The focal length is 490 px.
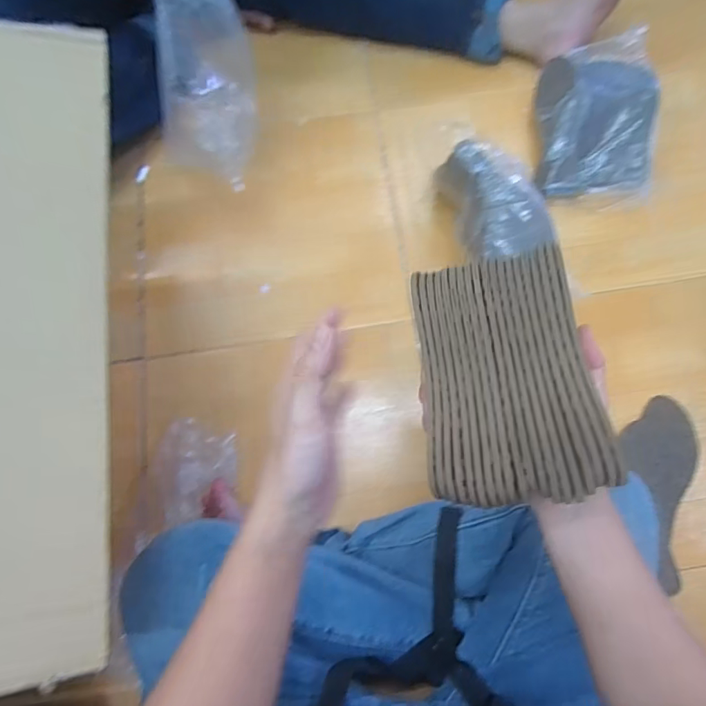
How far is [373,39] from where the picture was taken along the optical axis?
951mm

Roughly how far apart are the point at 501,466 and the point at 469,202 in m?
0.48

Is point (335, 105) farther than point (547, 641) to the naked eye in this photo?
Yes

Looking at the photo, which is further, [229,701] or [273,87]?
[273,87]

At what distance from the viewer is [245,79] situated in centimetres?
78.6

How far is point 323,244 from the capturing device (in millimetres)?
773

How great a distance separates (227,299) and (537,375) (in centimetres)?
55.7

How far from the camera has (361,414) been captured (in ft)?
2.27

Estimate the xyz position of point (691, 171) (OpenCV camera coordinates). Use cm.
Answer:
(56.4, -29.6, 81.1)

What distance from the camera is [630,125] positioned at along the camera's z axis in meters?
0.77

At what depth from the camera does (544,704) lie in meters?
0.40

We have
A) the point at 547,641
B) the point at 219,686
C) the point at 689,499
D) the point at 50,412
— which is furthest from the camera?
the point at 689,499

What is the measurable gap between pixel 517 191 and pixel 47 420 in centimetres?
59.3

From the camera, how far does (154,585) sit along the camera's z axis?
0.44 m

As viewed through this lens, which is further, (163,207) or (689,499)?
(163,207)

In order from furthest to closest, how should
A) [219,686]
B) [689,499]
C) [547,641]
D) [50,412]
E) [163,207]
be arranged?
[163,207], [689,499], [50,412], [547,641], [219,686]

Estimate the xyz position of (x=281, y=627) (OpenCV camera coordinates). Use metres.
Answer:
(-0.044, 0.173, 0.297)

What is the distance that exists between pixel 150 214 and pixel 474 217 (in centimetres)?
50.7

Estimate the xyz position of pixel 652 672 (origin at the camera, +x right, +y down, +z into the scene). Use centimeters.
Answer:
(18.5, 19.8, 27.3)

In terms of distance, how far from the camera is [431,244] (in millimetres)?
763

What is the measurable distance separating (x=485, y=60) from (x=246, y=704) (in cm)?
99.2

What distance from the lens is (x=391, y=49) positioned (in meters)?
0.94

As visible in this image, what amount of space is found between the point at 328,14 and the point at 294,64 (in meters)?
0.11
